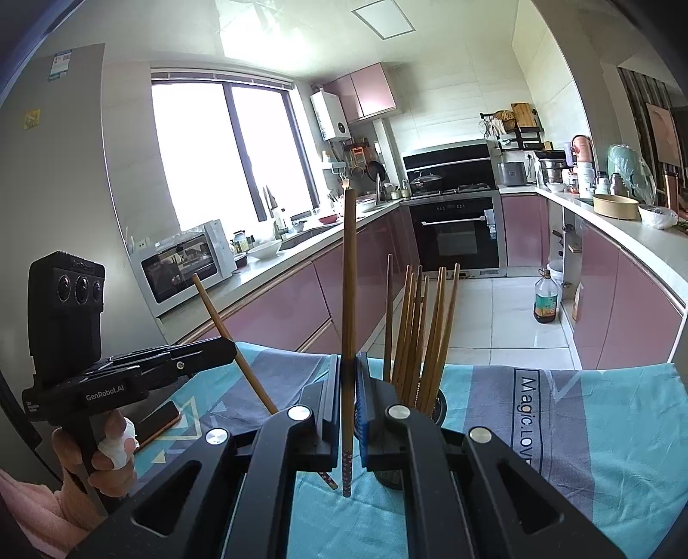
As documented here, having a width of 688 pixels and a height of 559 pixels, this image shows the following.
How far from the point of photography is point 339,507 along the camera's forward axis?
0.212 meters

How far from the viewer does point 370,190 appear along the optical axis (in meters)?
2.581

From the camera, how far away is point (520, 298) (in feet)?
5.529

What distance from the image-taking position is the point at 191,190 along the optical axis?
4.193 ft

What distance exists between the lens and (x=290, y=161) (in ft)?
6.808

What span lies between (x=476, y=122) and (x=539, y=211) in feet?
3.598

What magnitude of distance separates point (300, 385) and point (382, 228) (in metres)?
1.697

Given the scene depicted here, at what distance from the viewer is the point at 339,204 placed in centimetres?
217.8

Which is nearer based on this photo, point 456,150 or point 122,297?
point 122,297

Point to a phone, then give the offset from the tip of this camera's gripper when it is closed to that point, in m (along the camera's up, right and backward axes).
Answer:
(159, 419), offset (-0.204, -0.365, -0.251)

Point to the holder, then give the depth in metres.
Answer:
(437, 409), 0.213 metres

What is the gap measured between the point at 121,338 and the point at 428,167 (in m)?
2.642

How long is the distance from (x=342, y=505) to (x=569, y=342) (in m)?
1.533

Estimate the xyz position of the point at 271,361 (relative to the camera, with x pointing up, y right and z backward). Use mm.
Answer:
(-128, -146, -500)

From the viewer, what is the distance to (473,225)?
198.1cm

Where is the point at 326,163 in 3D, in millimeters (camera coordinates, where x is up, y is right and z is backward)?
(1199, -175, -2147)

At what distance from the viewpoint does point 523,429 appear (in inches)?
8.80

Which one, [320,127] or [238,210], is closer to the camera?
[238,210]

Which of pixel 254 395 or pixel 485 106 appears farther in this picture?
pixel 485 106
